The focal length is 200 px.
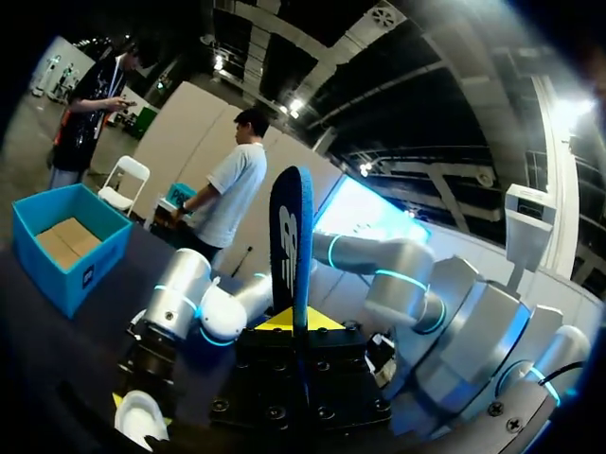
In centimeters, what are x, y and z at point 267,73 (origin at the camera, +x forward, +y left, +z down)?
(602.7, 134.2, -629.0)

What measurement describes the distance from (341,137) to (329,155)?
106.3 cm

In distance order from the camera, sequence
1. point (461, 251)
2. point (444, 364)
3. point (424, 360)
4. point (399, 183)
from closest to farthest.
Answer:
1. point (444, 364)
2. point (424, 360)
3. point (461, 251)
4. point (399, 183)

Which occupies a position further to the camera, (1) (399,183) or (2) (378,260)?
(1) (399,183)

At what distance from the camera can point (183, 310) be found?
30.1 centimetres

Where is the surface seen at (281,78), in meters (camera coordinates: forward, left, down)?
(6.089, 0.763, -5.933)

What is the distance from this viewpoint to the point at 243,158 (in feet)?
4.268

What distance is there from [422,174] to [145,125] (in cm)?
1103.9

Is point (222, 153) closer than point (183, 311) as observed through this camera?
No

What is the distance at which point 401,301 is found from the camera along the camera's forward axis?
33.7 centimetres

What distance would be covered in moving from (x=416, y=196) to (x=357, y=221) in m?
7.577

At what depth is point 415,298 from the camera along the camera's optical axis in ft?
1.100

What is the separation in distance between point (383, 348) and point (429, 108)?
20.737 ft

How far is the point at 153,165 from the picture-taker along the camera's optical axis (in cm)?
173.8

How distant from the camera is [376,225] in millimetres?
1842

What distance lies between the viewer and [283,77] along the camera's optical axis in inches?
233.90

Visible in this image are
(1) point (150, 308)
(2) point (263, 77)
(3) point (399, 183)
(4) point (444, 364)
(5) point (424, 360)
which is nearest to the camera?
(1) point (150, 308)

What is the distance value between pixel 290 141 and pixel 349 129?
21.217ft

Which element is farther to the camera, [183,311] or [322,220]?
[322,220]

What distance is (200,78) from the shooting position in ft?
20.501

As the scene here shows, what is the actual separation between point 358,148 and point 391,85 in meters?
3.575

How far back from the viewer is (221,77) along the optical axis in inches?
249.71

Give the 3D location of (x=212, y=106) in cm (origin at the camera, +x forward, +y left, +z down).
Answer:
(181.4, 102.4, -144.7)
